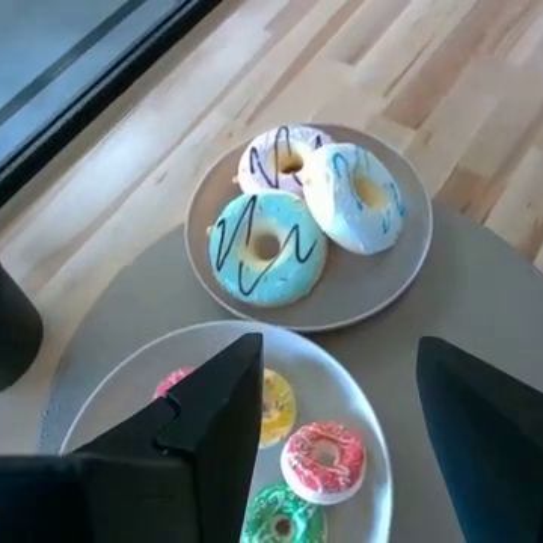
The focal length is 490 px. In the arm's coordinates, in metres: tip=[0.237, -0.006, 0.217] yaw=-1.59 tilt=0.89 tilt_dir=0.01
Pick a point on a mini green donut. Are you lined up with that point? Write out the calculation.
Mini green donut: at (282, 519)
Where the gripper would land if it went straight down: (339, 483)
Offset right in the image: about -0.033 m
Offset up in the image: about -0.016 m
Image right, in the arm's axes = (cos(yaw), sin(yaw)) = (cos(-1.59), sin(-1.59)) = (-0.019, -1.000)
Image up, in the arm's axes = (-sin(yaw), cos(yaw)) = (1.000, -0.019)
Move = offset right * image right + offset up * image up = -0.033 * (-0.019, -1.000) + (-0.016) * (1.000, -0.019) = (-0.015, 0.033) m
New position = tip + move = (0.237, -0.006) + (-0.015, 0.033) = (0.222, 0.027) m
Distance to move = sqrt((-0.015)^2 + 0.033^2) = 0.036 m
Lined up (within 0.02 m)? 0.036 >= 0.02, so no
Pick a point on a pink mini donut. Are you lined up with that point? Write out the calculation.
Pink mini donut: at (323, 453)
Where the gripper would land if it went straight down: (339, 483)
Offset right in the image: about -0.008 m
Offset up in the image: about 0.017 m
Image right, in the arm's axes = (cos(yaw), sin(yaw)) = (cos(-1.59), sin(-1.59)) = (-0.019, -1.000)
Image up, in the arm's axes = (-sin(yaw), cos(yaw)) = (1.000, -0.019)
Move = offset right * image right + offset up * image up = -0.008 * (-0.019, -1.000) + 0.017 * (1.000, -0.019) = (0.017, 0.008) m
New position = tip + move = (0.237, -0.006) + (0.017, 0.008) = (0.254, 0.002) m
Distance to move = sqrt(0.017^2 + 0.008^2) = 0.019 m
Lined up (within 0.02 m)? 0.019 < 0.02, so yes
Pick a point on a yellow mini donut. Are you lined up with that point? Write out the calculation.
Yellow mini donut: at (279, 409)
Where the gripper would land if it went straight down: (339, 483)
Offset right in the image: about -0.035 m
Offset up in the image: about 0.044 m
Image right, in the arm's axes = (cos(yaw), sin(yaw)) = (cos(-1.59), sin(-1.59)) = (-0.019, -1.000)
Image up, in the arm's axes = (-sin(yaw), cos(yaw)) = (1.000, -0.019)
Move = offset right * image right + offset up * image up = -0.035 * (-0.019, -1.000) + 0.044 * (1.000, -0.019) = (0.045, 0.034) m
New position = tip + move = (0.237, -0.006) + (0.045, 0.034) = (0.282, 0.028) m
Distance to move = sqrt(0.045^2 + 0.034^2) = 0.056 m
Lined up (within 0.02 m)? 0.056 >= 0.02, so no
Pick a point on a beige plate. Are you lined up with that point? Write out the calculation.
Beige plate: at (364, 281)
Where the gripper would land if it went straight down: (339, 483)
Offset right in the image: about 0.023 m
Offset up in the image: about 0.140 m
Image right, in the arm's axes = (cos(yaw), sin(yaw)) = (cos(-1.59), sin(-1.59)) = (-0.019, -1.000)
Image up, in the arm's axes = (-sin(yaw), cos(yaw)) = (1.000, -0.019)
Move = offset right * image right + offset up * image up = 0.023 * (-0.019, -1.000) + 0.140 * (1.000, -0.019) = (0.140, -0.026) m
New position = tip + move = (0.237, -0.006) + (0.140, -0.026) = (0.377, -0.032) m
Distance to move = sqrt(0.140^2 + (-0.026)^2) = 0.142 m
Lined up (within 0.02 m)? 0.142 >= 0.02, so no
